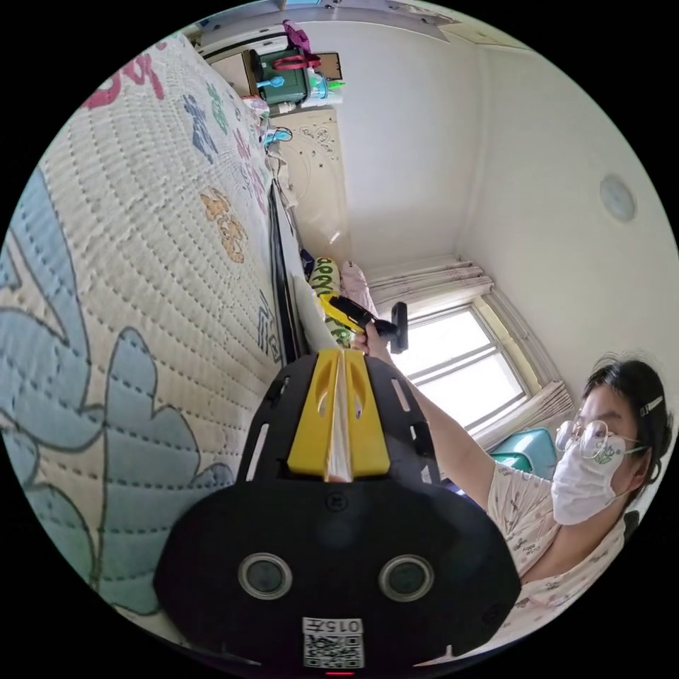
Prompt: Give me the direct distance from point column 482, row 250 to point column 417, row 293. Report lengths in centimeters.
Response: 157.2 cm

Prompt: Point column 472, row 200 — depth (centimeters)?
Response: 227.9 cm

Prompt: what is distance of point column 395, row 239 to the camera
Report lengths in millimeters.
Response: 2687 mm

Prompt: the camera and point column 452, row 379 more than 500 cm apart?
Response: No

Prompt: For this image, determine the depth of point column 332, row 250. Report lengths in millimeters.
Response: 2523 mm

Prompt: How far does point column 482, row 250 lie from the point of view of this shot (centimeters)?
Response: 263.7 cm

